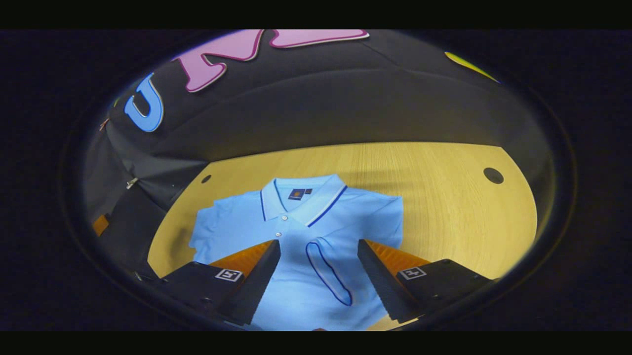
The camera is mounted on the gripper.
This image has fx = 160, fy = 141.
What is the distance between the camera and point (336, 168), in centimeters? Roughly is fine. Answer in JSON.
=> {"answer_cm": 36}
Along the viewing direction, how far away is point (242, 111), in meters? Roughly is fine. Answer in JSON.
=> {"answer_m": 0.34}
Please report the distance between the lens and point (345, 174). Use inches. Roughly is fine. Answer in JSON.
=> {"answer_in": 13}
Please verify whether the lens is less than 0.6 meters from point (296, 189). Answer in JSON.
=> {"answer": true}
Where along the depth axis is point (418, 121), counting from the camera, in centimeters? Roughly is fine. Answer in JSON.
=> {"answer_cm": 29}
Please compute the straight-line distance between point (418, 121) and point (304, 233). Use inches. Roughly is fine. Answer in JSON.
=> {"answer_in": 15}
